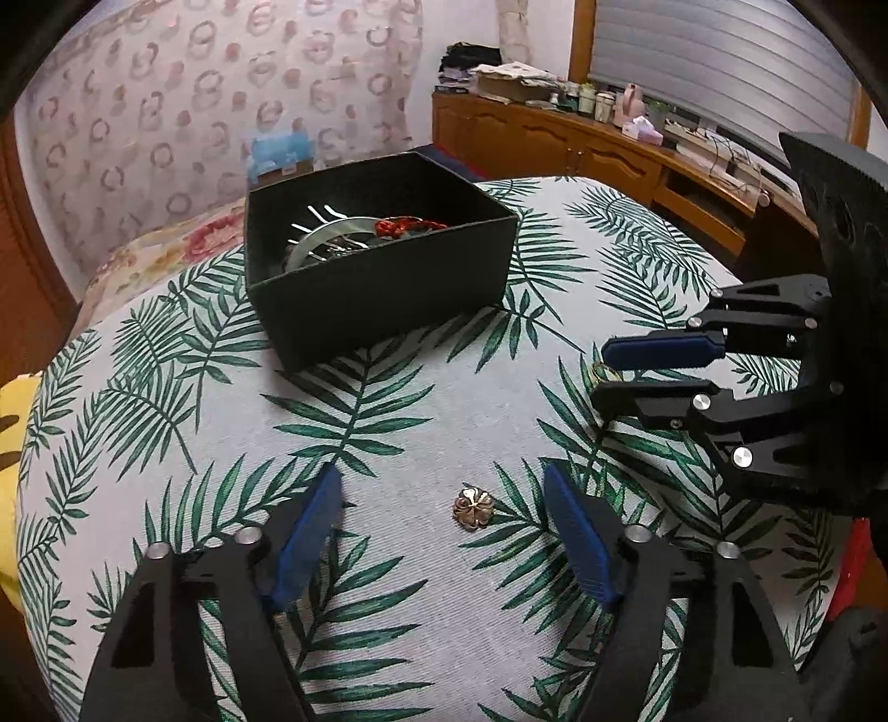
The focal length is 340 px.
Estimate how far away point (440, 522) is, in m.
0.120
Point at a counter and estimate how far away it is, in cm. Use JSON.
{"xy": [422, 422], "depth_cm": 14.6}
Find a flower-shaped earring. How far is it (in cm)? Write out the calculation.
Location: (473, 509)
Edges: (454, 500), (492, 518)
Apparent size = √((492 - 454)² + (518 - 500)²) = 42 px
Actual size ≈ 1.6 cm
Distance = focal length × actual size / apparent size = 340 × 1.6 / 42 = 13.0 cm
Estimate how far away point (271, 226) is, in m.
0.197
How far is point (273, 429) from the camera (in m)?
0.141
